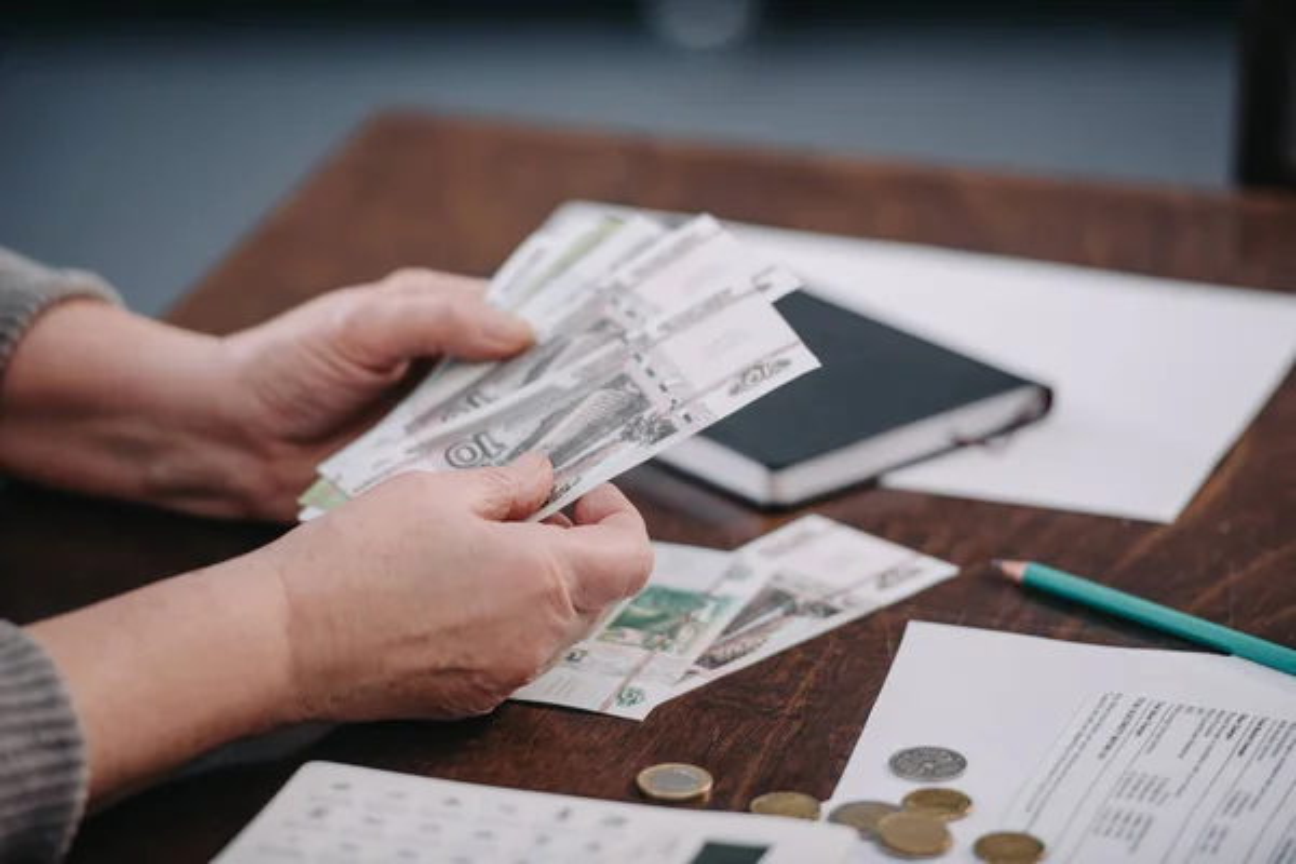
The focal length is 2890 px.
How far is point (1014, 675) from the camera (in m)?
0.840
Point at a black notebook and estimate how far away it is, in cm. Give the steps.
Position in the image: (854, 409)
Edges: (659, 456), (1044, 387)
Span in the image = √((1044 − 659)² + (456 − 387)²) = 391 px
Real span ≈ 13.1 cm
Depth = focal length × real span ÷ span in the image = 2890 × 13.1 ÷ 391 = 96.8 cm
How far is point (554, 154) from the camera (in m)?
1.260
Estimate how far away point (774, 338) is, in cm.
88.5
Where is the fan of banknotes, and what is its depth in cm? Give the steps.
Position in the image: (595, 361)
Edges: (301, 500), (789, 275)
Span in the image = √((789 − 301)² + (500 − 275)²) = 537 px
Real span ≈ 17.0 cm
Depth = focal length × real span ÷ span in the image = 2890 × 17.0 ÷ 537 = 91.5 cm
